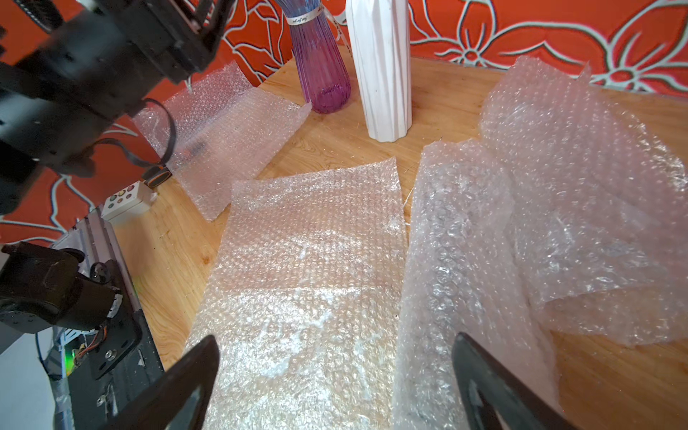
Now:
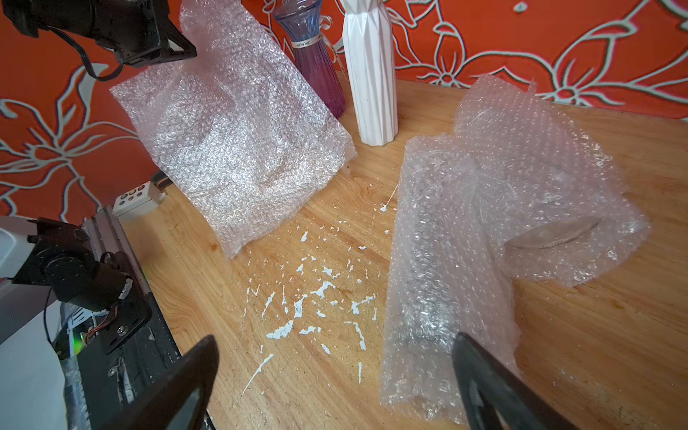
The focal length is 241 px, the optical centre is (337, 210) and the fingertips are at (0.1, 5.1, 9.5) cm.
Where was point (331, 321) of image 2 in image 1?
[332, 360]
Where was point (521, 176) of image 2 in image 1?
[578, 210]
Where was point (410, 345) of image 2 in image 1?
out of view
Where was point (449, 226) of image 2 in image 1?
[479, 278]
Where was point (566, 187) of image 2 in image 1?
[647, 236]
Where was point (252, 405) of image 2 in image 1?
out of view
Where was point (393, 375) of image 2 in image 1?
out of view
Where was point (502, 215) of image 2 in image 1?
[547, 259]
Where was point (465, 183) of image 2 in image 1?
[499, 212]
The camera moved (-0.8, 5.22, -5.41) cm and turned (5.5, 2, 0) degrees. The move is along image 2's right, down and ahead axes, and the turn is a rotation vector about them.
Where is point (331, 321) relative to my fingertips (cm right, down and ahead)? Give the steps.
In image 1: (332, 360)
Lens distortion: small
Without the rotation = (332, 360) rotated by (-5.5, -2, 0) degrees = (323, 394)
Parallax in y = 394 − 321 = 73 px
Pixels from centre = 394 − 210 = 184 px
Depth = (focal length × move down − pixels from centre × move ahead) / parallax = (241 × 5.22 − 184 × (-5.41)) / 73 = (1258.02 − (-995.44)) / 73 = 2253.46 / 73 = 30.9 cm
Right of the camera ≈ -0.7 cm
Down from the camera ≈ 13.3 cm
Offset = (right, down, depth) − fingertips = (-0.7, 13.3, 30.9) − (0.1, 5.1, 9.5) = (-0.8, 8.2, 21.4) cm
Between the fingers? no
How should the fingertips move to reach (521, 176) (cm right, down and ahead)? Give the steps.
In image 1: (578, 210)
Lens distortion: small
Without the rotation = (578, 210) rotated by (-5.5, -2, 0) degrees = (563, 233)
Parallax in y = 233 − 176 = 57 px
Pixels from centre = 233 − 210 = 23 px
Depth = (focal length × move down − pixels from centre × move ahead) / parallax = (241 × 5.22 − 23 × (-5.41)) / 57 = (1258.02 − (-124.43)) / 57 = 1382.45 / 57 = 24.3 cm
Right of the camera ≈ 18.7 cm
Down from the camera ≈ -3.2 cm
Offset = (right, down, depth) − fingertips = (18.7, -3.2, 24.3) − (0.1, 5.1, 9.5) = (18.6, -8.3, 14.8) cm
Between the fingers? no
